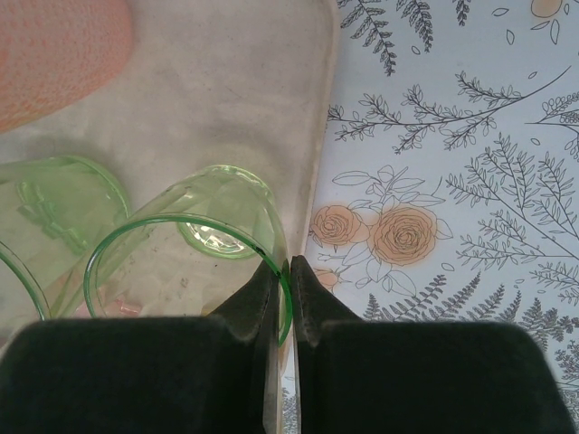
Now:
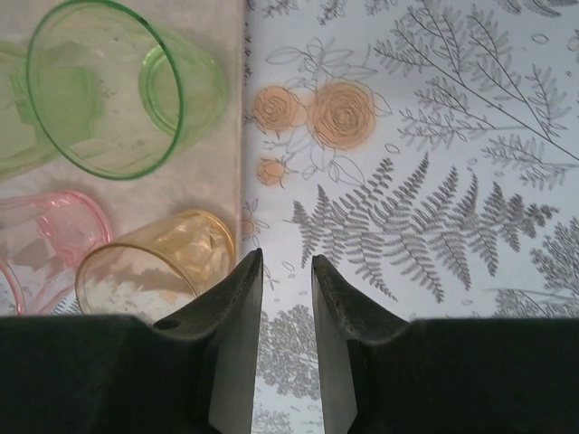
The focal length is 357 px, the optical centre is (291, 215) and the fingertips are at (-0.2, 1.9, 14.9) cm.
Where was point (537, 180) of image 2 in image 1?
[573, 298]
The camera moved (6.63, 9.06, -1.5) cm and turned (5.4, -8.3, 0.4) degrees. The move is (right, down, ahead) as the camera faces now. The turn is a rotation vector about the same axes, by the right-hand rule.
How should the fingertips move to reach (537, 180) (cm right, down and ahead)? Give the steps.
Same point in image 1: (573, 298)
Lens distortion: small
Without the rotation = (573, 298) rotated by (-5.4, 8.3, -0.4) degrees = (680, 347)
Shift in y = 347 - 180 = 167 px
Pixels from centre = 347 - 215 = 132 px
Depth = (focal length * move down - pixels from centre * move ahead) / shift = (357 * 9.06 - 132 * (-1.5)) / 167 = (3234.42 - (-198)) / 167 = 3432.42 / 167 = 20.6 cm
Right of the camera ~ 14.4 cm
Down from the camera ~ -2.0 cm
From the fingertips = (right, down, depth) - fingertips = (14.4, -2.0, 20.6) - (-0.2, 1.9, 14.9) = (14.6, -3.9, 5.7) cm
If I closed now, would that point be between the fingertips? no
